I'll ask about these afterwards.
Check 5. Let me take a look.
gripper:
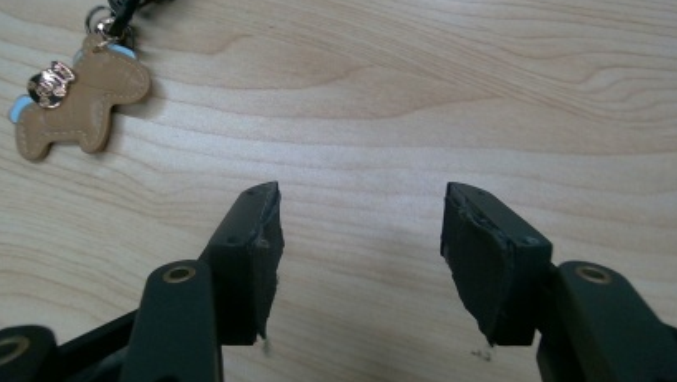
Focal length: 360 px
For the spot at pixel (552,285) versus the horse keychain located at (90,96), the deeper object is the horse keychain located at (90,96).
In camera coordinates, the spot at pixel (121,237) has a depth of 13.3 cm.
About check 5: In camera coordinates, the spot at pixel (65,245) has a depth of 13.2 cm.
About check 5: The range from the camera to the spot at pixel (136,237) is 13.3 cm.
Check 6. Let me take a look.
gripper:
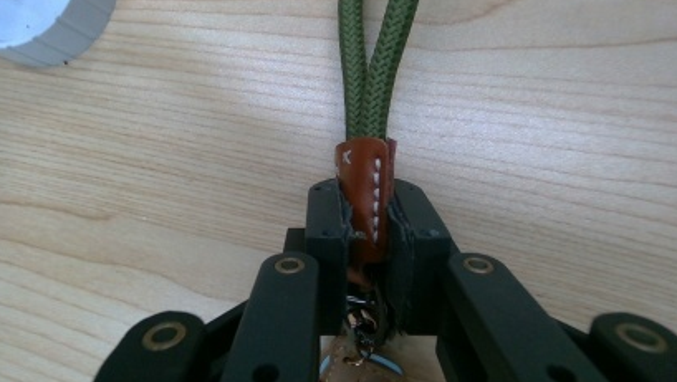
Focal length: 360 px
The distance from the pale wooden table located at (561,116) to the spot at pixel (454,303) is 7.5 cm.
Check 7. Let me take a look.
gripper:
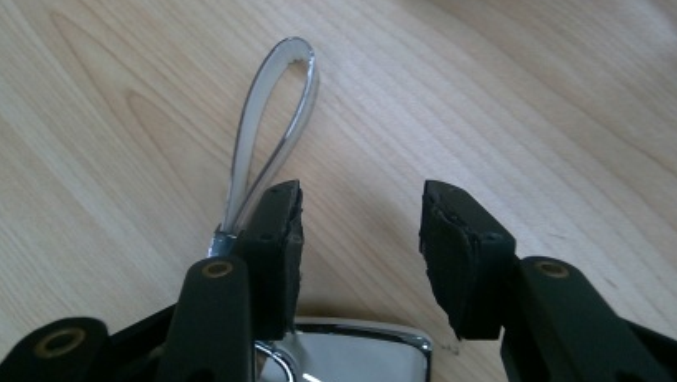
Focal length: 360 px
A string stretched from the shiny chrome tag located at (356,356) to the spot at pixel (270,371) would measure 3.2 cm.
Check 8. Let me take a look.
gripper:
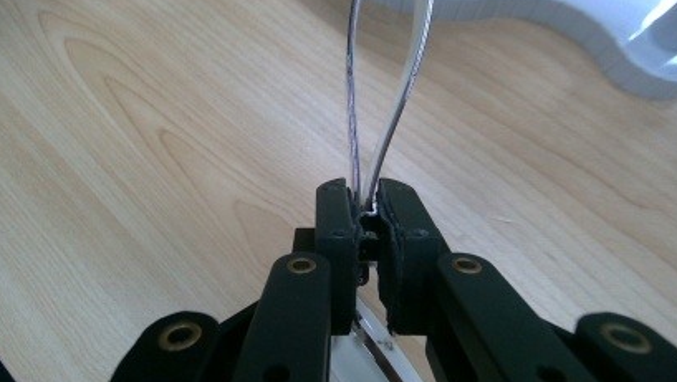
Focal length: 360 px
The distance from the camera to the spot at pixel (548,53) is 19.3 cm.
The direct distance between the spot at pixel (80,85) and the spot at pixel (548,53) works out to 26.0 cm.
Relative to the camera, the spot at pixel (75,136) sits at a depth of 19.2 cm.
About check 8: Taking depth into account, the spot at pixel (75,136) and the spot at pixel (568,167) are 25.7 cm apart.
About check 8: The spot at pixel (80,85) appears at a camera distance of 20.1 cm.
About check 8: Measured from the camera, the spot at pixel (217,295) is 16.7 cm away.
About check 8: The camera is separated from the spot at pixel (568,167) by 17.6 cm.
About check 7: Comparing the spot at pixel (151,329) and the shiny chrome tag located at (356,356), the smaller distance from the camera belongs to the spot at pixel (151,329).
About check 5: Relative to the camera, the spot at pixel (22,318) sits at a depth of 12.6 cm.
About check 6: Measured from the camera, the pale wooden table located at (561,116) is 10.8 cm away.
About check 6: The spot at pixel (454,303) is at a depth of 6.7 cm.
